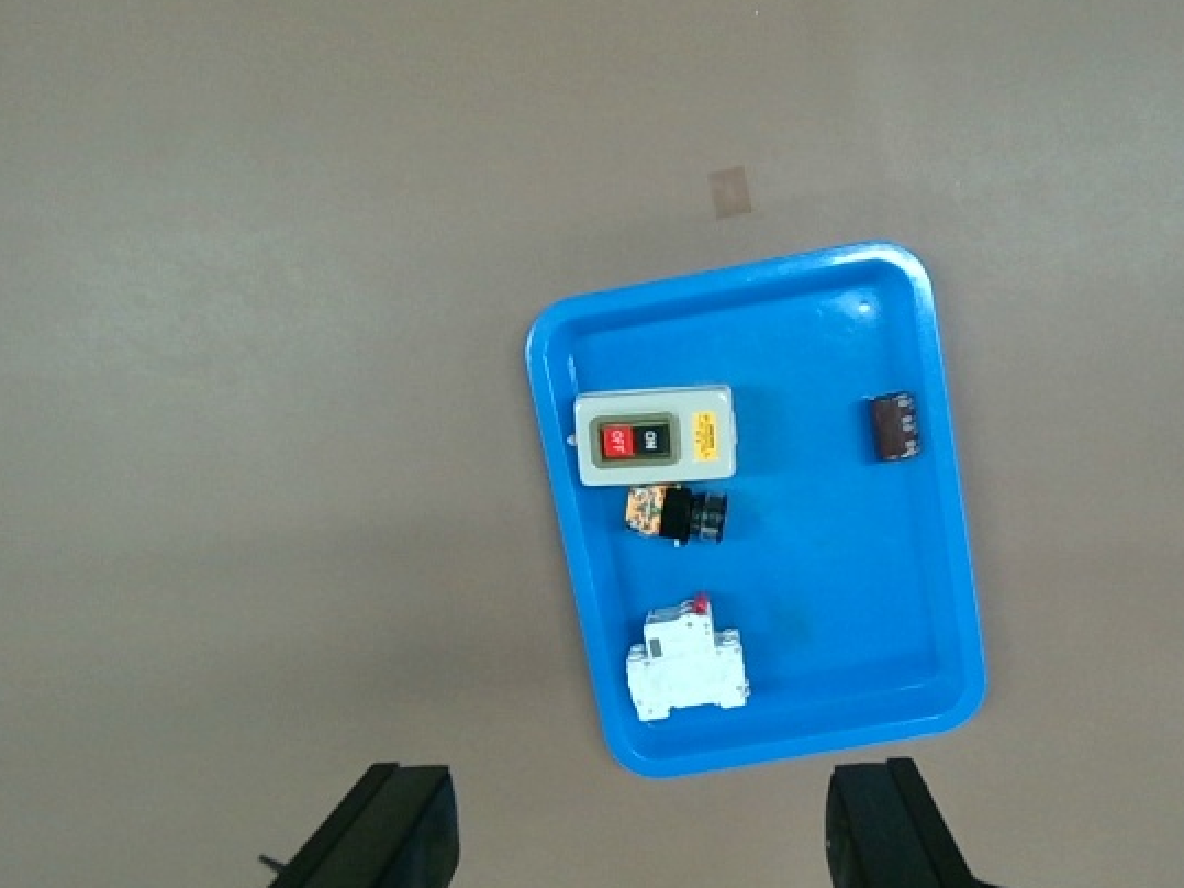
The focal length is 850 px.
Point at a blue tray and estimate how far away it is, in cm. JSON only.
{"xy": [838, 570], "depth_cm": 59.9}
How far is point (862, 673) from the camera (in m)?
0.610
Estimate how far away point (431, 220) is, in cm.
56.8
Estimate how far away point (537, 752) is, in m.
0.627
